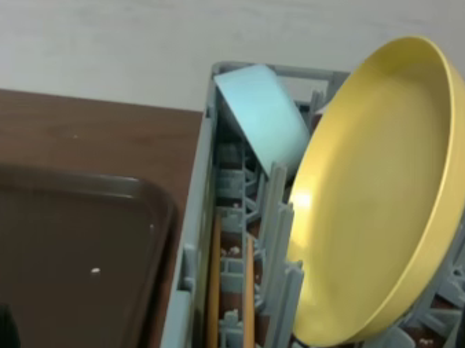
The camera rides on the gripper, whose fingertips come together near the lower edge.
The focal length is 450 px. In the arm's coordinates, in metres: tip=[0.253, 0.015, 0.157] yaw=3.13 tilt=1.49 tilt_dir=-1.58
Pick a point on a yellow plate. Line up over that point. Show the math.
Yellow plate: pixel (384, 176)
Going straight down, the gripper lands: below the image
Offset right in the image ~ 0.101 m
Offset up in the image ~ 0.180 m
Image right, in the arm's axes = (cos(yaw), sin(yaw)) = (cos(3.13), sin(3.13)) = (-1.000, 0.012)
Image up, in the arm's axes = (-sin(yaw), cos(yaw)) = (-0.012, -1.000)
Move = offset right * image right + offset up * image up = 0.101 * (-1.000, 0.012) + 0.180 * (-0.012, -1.000) = (-0.103, -0.179) m
Goal = tip + move = (0.253, 0.015) + (-0.103, -0.179) = (0.150, -0.164) m
Distance to move = sqrt((-0.103)**2 + (-0.179)**2) = 0.207 m
Lined up already (within 0.02 m)? 0.207 >= 0.02, so no
